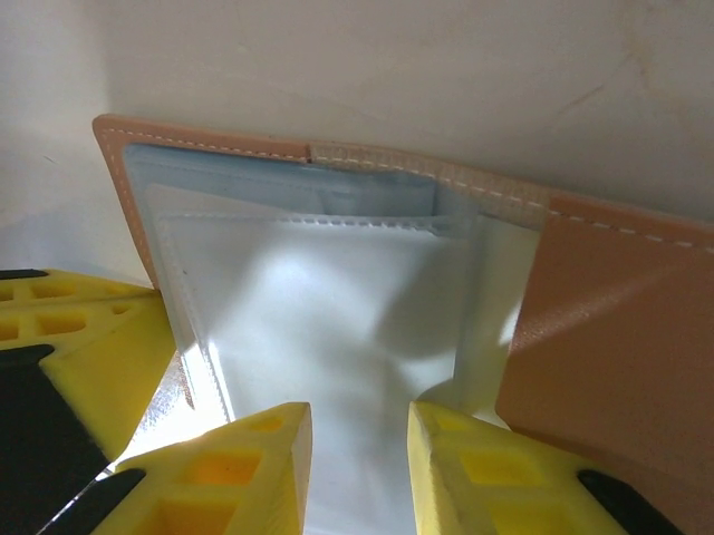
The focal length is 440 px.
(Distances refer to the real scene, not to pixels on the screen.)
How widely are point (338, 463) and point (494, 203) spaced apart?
3.19 inches

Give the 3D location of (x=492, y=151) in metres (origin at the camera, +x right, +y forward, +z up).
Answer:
(0.022, 0.069, 0.019)

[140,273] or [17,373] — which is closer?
[17,373]

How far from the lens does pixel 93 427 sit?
10.3cm

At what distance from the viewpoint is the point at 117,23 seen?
0.304 ft

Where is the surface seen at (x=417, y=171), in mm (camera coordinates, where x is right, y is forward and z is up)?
(11, 74, 16)

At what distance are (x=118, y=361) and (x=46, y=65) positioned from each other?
7.7 cm

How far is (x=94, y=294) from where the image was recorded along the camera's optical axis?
0.401 ft

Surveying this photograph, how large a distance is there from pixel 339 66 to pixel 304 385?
71 mm

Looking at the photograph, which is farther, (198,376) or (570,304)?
(198,376)

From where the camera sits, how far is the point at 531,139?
6.6 cm

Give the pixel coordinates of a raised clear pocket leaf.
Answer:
[336, 302]

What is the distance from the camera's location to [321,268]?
0.282 ft

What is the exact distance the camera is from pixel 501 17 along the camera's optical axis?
6.0 cm

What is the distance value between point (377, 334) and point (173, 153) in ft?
0.19

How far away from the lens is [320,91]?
78 millimetres

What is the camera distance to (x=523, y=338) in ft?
0.22
